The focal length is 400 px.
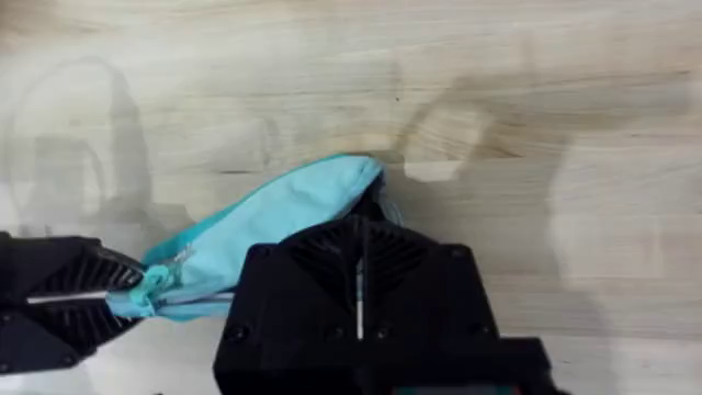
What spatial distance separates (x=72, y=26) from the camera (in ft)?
1.245

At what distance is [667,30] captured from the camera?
27.3 cm

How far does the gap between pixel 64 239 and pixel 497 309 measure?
1.034 ft

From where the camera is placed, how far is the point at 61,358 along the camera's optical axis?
0.257 m

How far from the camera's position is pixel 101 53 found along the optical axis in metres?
0.375

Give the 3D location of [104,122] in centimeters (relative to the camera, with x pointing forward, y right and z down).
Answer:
(38.0, -23.8, -6.6)

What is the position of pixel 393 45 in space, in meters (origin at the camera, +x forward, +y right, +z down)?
(0.315, 0.029, -0.115)

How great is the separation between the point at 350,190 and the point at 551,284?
0.178 m

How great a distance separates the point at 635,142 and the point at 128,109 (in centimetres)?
42.1

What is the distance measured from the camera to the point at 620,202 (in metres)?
0.290

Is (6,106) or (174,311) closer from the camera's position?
(174,311)

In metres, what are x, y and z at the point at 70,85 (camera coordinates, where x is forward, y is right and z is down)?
(0.385, -0.274, -0.103)

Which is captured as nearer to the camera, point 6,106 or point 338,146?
point 338,146

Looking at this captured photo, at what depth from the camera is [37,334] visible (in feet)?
0.824

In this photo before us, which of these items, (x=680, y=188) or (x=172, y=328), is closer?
(x=680, y=188)

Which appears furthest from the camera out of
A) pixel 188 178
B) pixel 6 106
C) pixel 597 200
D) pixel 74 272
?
pixel 6 106

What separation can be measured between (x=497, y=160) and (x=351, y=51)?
0.472 ft

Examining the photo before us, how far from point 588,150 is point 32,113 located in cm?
50.5

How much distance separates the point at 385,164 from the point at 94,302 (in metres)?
0.229

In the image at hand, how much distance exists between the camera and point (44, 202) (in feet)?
1.323

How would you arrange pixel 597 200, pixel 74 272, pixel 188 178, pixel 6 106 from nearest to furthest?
pixel 74 272 < pixel 597 200 < pixel 188 178 < pixel 6 106

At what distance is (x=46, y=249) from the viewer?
261mm

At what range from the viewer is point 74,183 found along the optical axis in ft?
1.291
